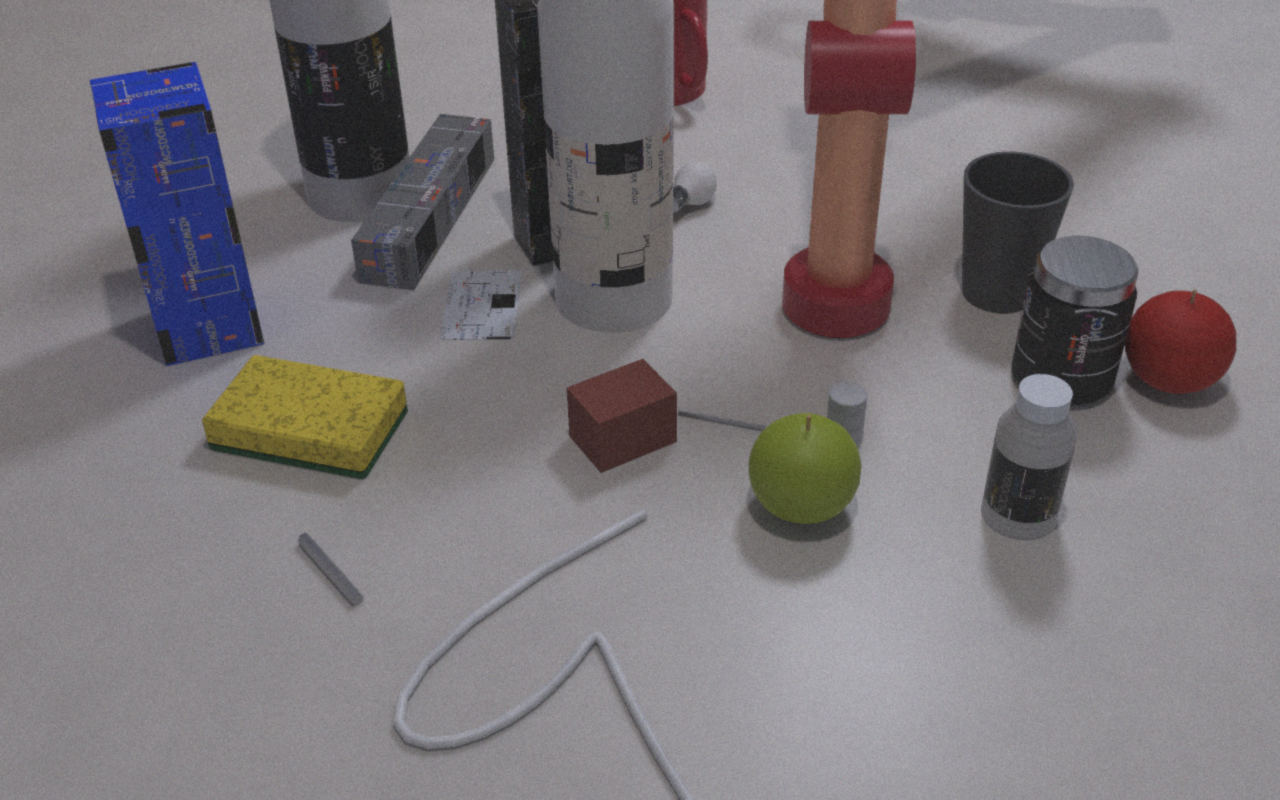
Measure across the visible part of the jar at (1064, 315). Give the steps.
Actual size: about 6.8 cm
Opposite edges: (1023, 305), (1127, 332)
Size in pixels = sqrt((1127 - 1023)^2 + (332 - 305)^2) = 107 px
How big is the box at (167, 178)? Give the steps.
Actual size: about 20.1 cm
Opposite edges: (143, 70), (208, 356)
Size in pixels = sqrt((208 - 143)^2 + (356 - 70)^2) = 293 px
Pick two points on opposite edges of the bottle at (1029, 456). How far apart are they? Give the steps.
Actual size: about 4.5 cm
Opposite edges: (992, 448), (1069, 465)
Size in pixels = sqrt((1069 - 992)^2 + (465 - 448)^2) = 79 px
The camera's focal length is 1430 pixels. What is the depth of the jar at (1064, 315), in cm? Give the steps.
Distance = focal length * actual size / size in pixels = 1430 * 6.8 / 107 = 90.9 cm
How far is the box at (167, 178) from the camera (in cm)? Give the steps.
Distance = focal length * actual size / size in pixels = 1430 * 20.1 / 293 = 98.1 cm
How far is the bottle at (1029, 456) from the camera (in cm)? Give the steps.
Distance = focal length * actual size / size in pixels = 1430 * 4.5 / 79 = 81.5 cm
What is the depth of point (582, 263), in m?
1.007
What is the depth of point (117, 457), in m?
0.943
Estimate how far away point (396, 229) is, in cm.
107.5
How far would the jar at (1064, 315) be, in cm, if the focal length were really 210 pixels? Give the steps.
Distance = focal length * actual size / size in pixels = 210 * 6.8 / 107 = 13.3 cm
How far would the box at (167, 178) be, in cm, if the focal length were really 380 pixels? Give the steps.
Distance = focal length * actual size / size in pixels = 380 * 20.1 / 293 = 26.1 cm
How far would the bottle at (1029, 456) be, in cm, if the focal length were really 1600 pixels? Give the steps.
Distance = focal length * actual size / size in pixels = 1600 * 4.5 / 79 = 91.1 cm
